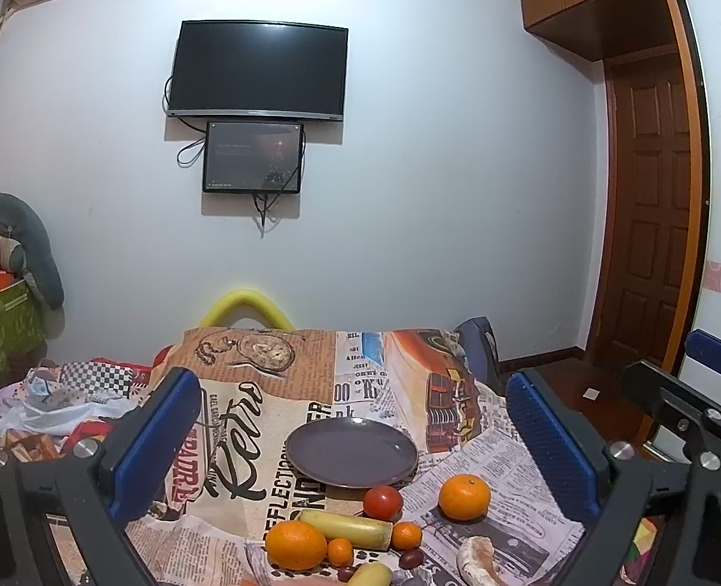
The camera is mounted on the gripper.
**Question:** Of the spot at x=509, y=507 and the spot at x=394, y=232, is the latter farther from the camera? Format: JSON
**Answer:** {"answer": true}

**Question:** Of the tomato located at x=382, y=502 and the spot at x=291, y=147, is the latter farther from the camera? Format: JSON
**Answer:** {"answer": true}

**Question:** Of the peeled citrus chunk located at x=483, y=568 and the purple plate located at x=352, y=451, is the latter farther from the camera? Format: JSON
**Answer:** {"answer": true}

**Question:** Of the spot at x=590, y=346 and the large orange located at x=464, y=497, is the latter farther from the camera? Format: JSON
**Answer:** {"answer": false}

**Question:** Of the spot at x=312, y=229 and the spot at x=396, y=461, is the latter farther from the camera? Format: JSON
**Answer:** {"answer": false}

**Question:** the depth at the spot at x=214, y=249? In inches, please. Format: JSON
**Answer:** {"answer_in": 56.6}

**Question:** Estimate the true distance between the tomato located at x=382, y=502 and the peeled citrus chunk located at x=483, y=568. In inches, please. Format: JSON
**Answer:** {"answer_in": 5.8}

